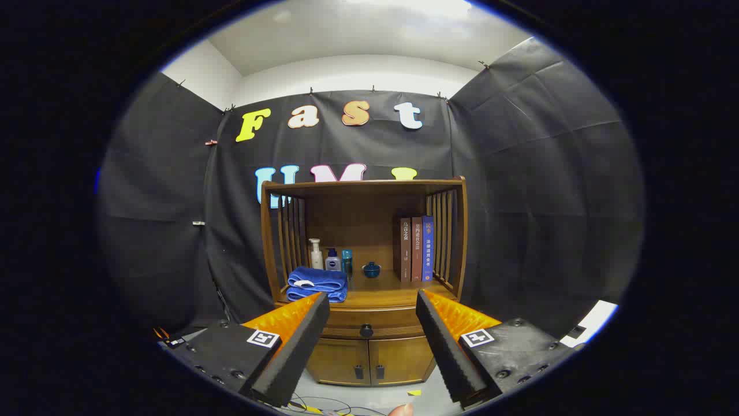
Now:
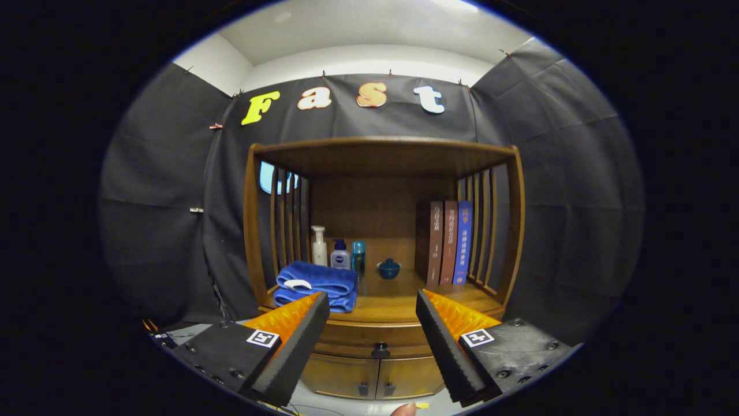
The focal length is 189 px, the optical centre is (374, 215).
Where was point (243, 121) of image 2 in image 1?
[238, 138]
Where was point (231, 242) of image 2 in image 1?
[232, 252]
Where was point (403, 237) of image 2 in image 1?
[383, 245]
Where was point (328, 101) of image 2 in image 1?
[316, 120]
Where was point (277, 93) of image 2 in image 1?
[268, 111]
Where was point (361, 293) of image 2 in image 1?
[350, 288]
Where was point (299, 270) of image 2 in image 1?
[303, 273]
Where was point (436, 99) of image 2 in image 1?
[415, 115]
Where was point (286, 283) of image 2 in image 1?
[295, 283]
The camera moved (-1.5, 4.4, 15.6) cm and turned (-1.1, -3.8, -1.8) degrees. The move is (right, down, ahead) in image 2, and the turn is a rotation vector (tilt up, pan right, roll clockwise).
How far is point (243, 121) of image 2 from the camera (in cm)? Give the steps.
Match in image 1: (238, 138)
Lens distortion: too large to triangulate
Depth ≈ 95.3 cm
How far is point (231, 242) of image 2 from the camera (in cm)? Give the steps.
Match in image 1: (232, 252)
Lens distortion: too large to triangulate
Depth ≈ 92.6 cm
